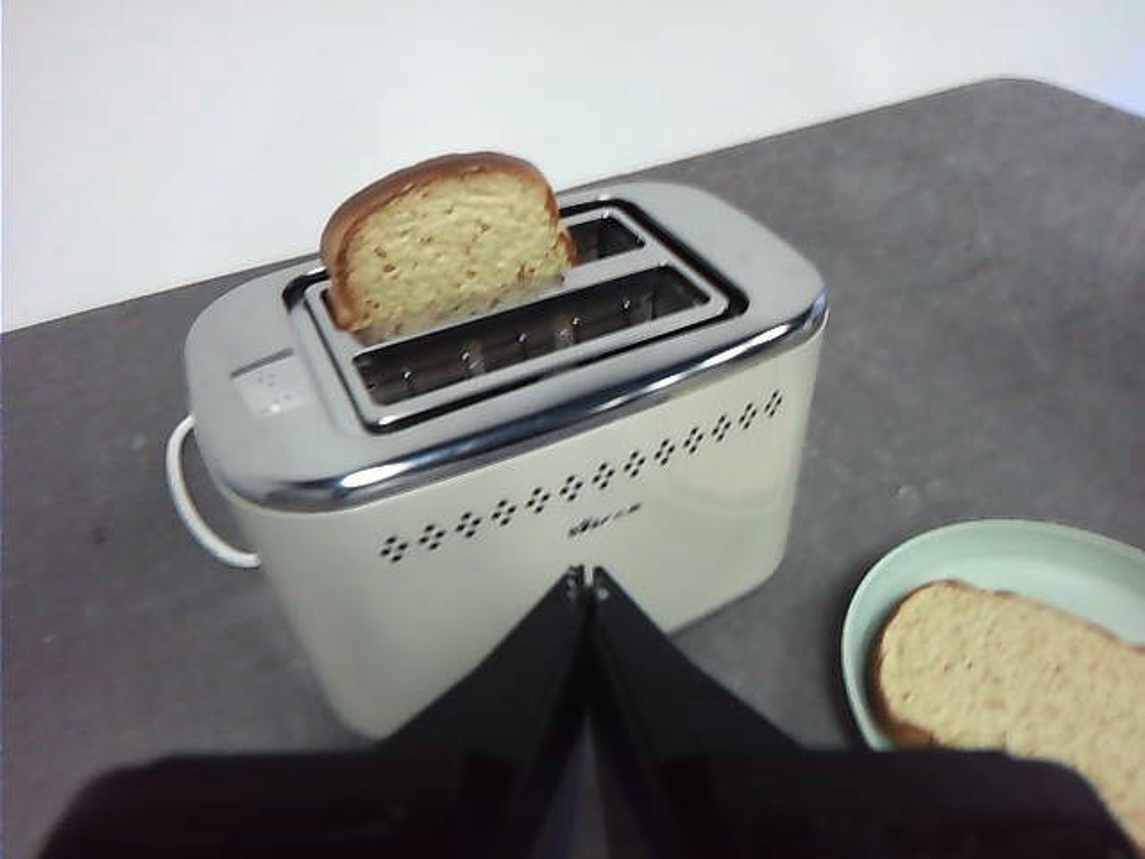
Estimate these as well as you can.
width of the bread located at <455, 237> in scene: 62 millimetres
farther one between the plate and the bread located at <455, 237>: the plate
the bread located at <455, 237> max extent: 97 millimetres
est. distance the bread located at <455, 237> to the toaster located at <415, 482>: 116 millimetres
